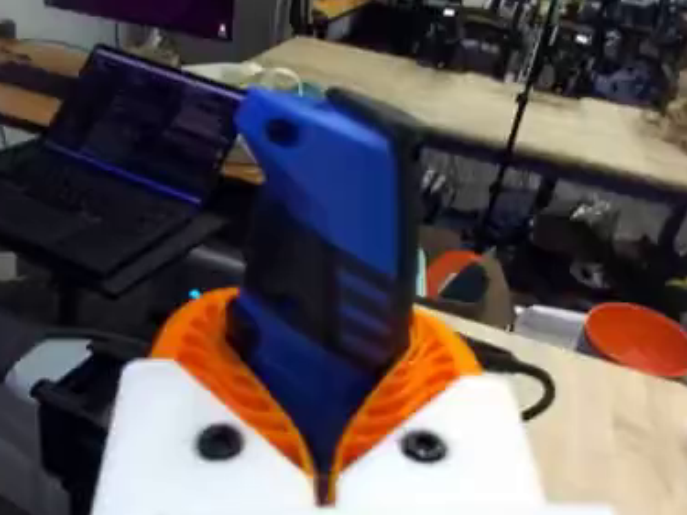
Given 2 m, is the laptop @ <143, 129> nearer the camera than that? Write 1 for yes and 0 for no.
1

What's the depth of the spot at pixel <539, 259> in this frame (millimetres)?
It's about 2581 mm away.

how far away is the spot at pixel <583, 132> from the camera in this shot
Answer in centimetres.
It's about 217.7 cm away.

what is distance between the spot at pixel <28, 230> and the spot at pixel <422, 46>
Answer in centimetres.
That's roughly 217.9 cm.

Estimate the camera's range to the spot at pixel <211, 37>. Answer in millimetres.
About 1695 mm.

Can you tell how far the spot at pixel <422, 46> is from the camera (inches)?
It's about 106.9 in away.

